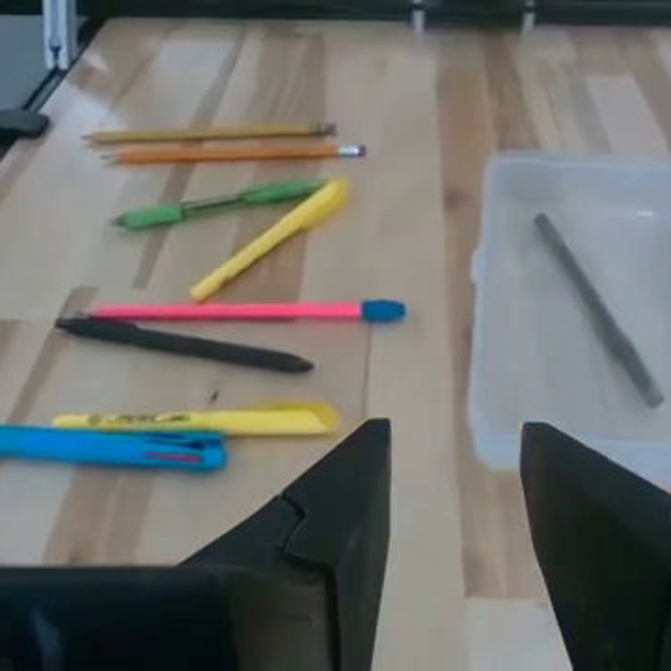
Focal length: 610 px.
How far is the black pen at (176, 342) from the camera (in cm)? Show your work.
Physical span ~ 14.5 cm
Endpoints: (56, 321), (311, 367)
Apparent span = sqrt((311 - 56)**2 + (367 - 321)**2) = 259 px
Depth = focal length * physical span / apparent span = 610 * 14.5 / 259 = 34.2 cm
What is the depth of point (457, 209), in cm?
40.6
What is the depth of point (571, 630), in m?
0.08
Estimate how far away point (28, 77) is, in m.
0.52
